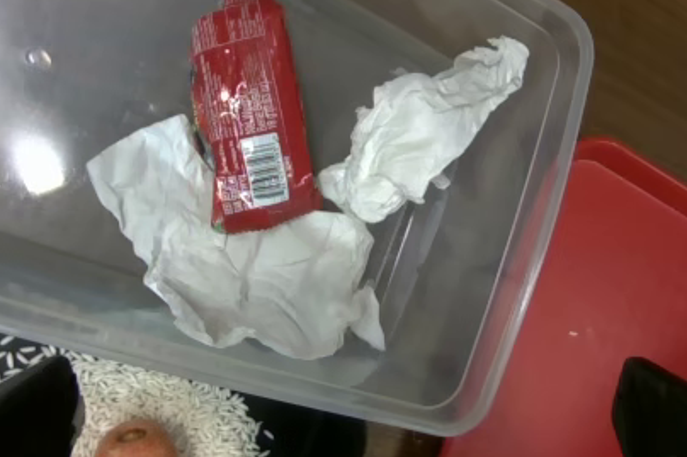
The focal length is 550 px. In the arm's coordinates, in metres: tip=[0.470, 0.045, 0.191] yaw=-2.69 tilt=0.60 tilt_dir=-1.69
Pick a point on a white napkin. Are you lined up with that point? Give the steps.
White napkin: at (261, 284)
Where the gripper would land if lowered straight down: (224, 277)
Offset right in the picture: about 0.018 m
Offset up in the picture: about -0.004 m
Picture right, in the arm's axes = (cos(yaw), sin(yaw)) = (cos(-2.69), sin(-2.69)) = (-0.900, -0.436)
Picture up, in the arm's axes = (-sin(yaw), cos(yaw)) = (0.436, -0.900)
Move = offset right * picture right + offset up * picture up = 0.018 * (-0.900, -0.436) + (-0.004) * (0.436, -0.900) = (-0.018, -0.004) m
Target = tip + move = (0.470, 0.045) + (-0.018, -0.004) = (0.452, 0.041) m
Length of the move = sqrt((-0.018)^2 + (-0.004)^2) = 0.018 m
Lined up (within 0.02 m)? 0.018 < 0.02, so yes
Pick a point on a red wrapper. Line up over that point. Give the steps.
Red wrapper: at (245, 95)
Where the gripper would land if lowered straight down: (224, 277)
Offset right in the picture: about 0.008 m
Offset up in the picture: about 0.082 m
Picture right, in the arm's axes = (cos(yaw), sin(yaw)) = (cos(-2.69), sin(-2.69)) = (-0.900, -0.436)
Picture up, in the arm's axes = (-sin(yaw), cos(yaw)) = (0.436, -0.900)
Move = offset right * picture right + offset up * picture up = 0.008 * (-0.900, -0.436) + 0.082 * (0.436, -0.900) = (0.029, -0.077) m
Target = tip + move = (0.470, 0.045) + (0.029, -0.077) = (0.499, -0.032) m
Length of the move = sqrt(0.029^2 + (-0.077)^2) = 0.082 m
Lined up already (within 0.02 m)? 0.082 >= 0.02, so no
